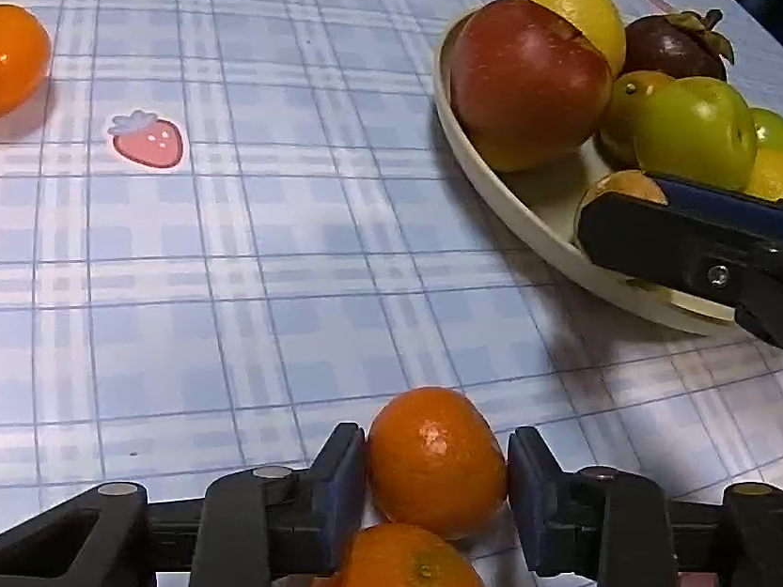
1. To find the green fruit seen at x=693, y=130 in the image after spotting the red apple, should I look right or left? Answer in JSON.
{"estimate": "right"}
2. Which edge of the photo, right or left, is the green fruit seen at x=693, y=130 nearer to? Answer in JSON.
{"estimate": "right"}
